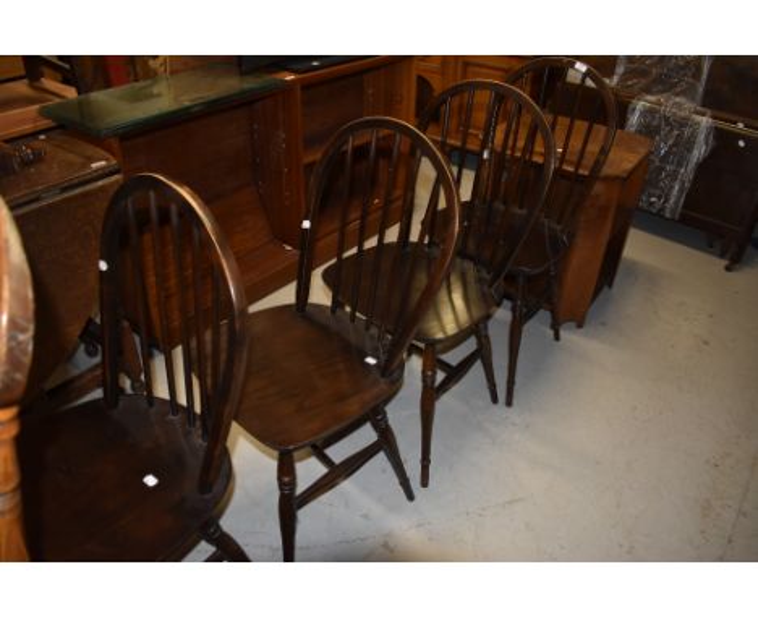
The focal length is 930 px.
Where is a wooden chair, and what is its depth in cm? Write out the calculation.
Position in the image: (340, 337)
Edges: (285, 558), (405, 123)
Span in pixels = √((405 − 285)² + (558 − 123)²) = 451 px
True span ≈ 91.8 cm
Distance = focal length × true span ÷ span in pixels = 930 × 91.8 ÷ 451 = 189.3 cm
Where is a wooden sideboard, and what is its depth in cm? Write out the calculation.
Position in the image: (246, 145)
Edges: (42, 112), (412, 119)
Span in pixels = √((412 − 42)² + (119 − 112)²) = 370 px
True span ≈ 106.0 cm
Distance = focal length × true span ÷ span in pixels = 930 × 106.0 ÷ 370 = 266.4 cm
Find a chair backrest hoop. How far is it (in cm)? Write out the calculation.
Position in the image: (157, 261)
Edges: (141, 174), (216, 475)
Span in pixels = √((216 − 141)² + (475 − 174)²) = 310 px
True span ≈ 55.1 cm
Distance = focal length × true span ÷ span in pixels = 930 × 55.1 ÷ 310 = 165.3 cm
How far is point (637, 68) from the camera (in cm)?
288.5
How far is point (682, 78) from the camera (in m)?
2.821
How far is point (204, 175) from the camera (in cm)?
263.4
